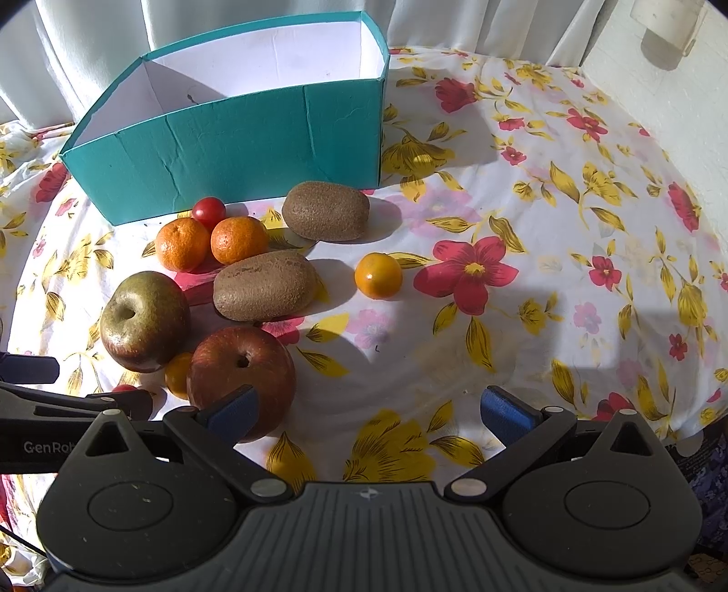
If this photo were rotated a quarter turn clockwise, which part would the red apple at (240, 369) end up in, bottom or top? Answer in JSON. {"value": "top"}
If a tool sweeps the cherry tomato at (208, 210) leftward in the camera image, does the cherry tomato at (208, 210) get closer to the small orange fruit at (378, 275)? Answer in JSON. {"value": "no"}
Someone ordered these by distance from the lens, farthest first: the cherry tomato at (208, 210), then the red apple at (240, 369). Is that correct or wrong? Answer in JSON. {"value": "correct"}
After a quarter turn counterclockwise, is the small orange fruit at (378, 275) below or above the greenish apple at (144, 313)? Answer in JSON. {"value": "above"}
